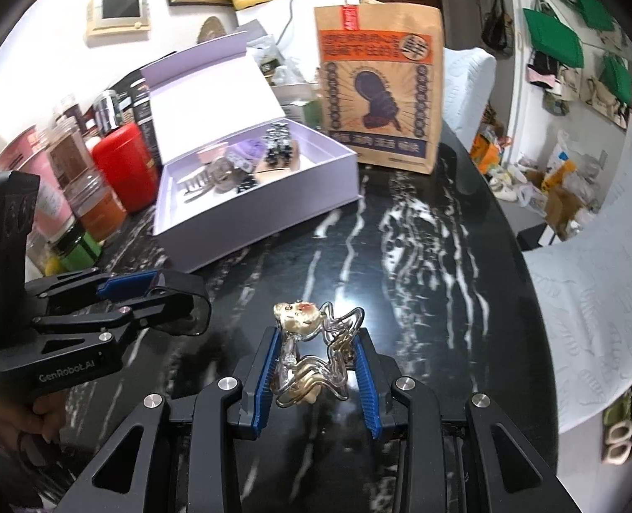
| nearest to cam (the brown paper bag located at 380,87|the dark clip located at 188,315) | the dark clip |
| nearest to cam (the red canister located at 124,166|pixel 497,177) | the red canister located at 124,166 |
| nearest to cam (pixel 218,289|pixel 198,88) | pixel 218,289 |
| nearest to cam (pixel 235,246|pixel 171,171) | pixel 235,246 |
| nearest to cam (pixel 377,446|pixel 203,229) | pixel 377,446 |
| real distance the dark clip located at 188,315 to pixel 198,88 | 44.6 centimetres |
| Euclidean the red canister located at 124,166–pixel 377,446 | 49.1 centimetres |
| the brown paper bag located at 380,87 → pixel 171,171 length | 34.1 centimetres |
